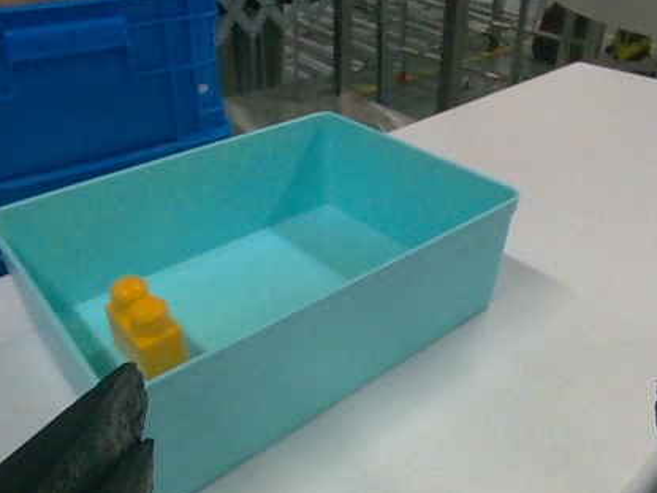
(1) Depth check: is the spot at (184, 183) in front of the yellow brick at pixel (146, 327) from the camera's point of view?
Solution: no
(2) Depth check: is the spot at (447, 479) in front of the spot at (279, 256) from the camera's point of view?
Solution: yes
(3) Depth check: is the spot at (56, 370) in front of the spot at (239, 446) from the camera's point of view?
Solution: no
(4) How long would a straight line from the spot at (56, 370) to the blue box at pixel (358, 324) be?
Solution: 22.2 cm
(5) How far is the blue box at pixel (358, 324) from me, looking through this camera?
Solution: 39.7 cm
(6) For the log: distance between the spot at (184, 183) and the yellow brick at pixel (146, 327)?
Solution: 16.7 cm
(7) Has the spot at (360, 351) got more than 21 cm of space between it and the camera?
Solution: yes
